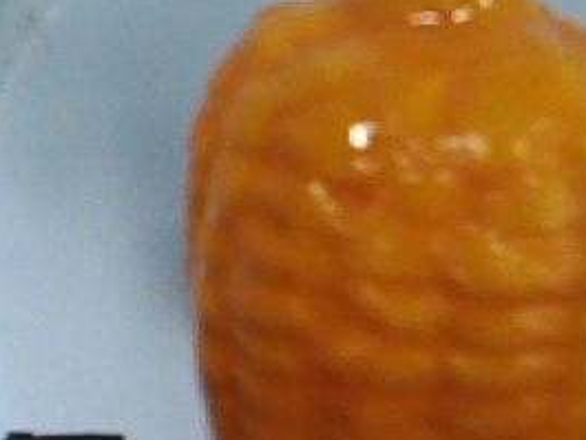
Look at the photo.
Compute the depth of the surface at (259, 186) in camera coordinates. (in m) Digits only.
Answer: 0.105
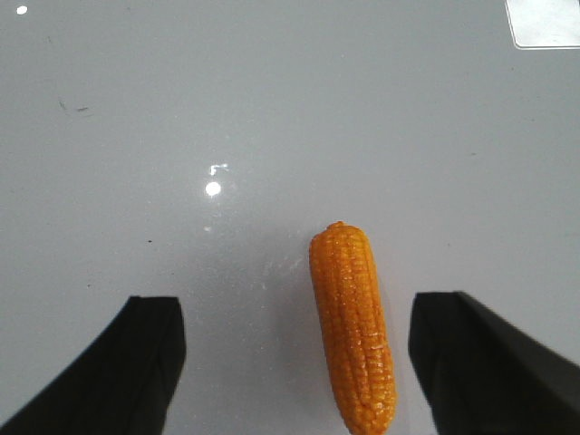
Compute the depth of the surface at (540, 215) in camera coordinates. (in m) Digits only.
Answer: 0.339
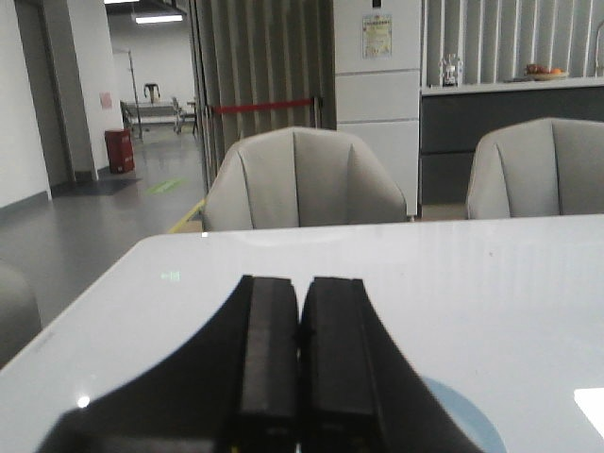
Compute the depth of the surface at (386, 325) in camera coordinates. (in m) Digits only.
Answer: 0.539
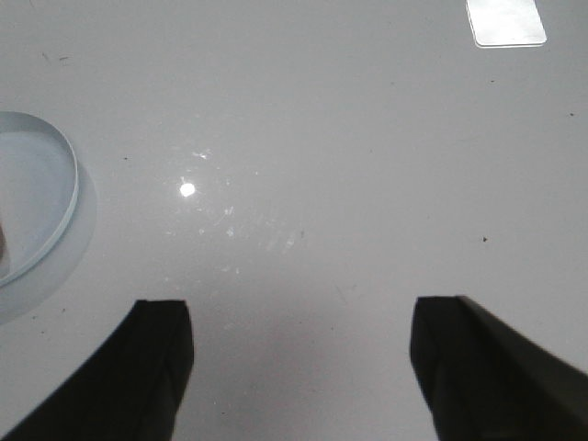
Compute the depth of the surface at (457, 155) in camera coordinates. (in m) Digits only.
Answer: 0.410
